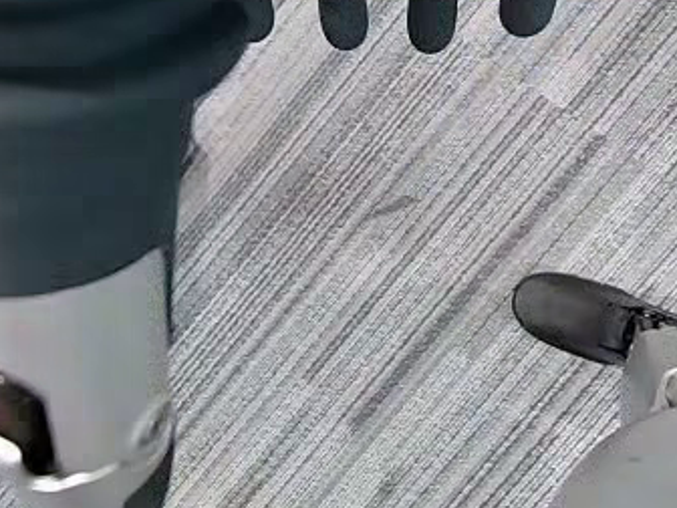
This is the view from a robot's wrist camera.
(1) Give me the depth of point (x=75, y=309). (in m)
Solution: 0.070 m
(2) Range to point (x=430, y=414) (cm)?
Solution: 60.4 cm
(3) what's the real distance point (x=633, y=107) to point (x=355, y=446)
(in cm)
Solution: 40.7 cm
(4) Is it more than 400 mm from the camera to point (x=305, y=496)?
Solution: Yes
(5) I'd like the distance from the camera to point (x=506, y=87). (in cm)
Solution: 59.1 cm
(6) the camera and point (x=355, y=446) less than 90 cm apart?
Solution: Yes
